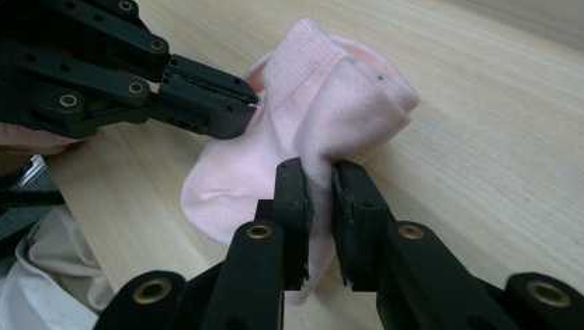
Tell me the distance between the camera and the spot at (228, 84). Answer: 0.132 m
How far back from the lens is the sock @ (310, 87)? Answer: 0.094 m
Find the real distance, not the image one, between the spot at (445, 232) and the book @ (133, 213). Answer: I can't see the book here.
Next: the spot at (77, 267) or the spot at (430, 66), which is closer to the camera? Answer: the spot at (430, 66)
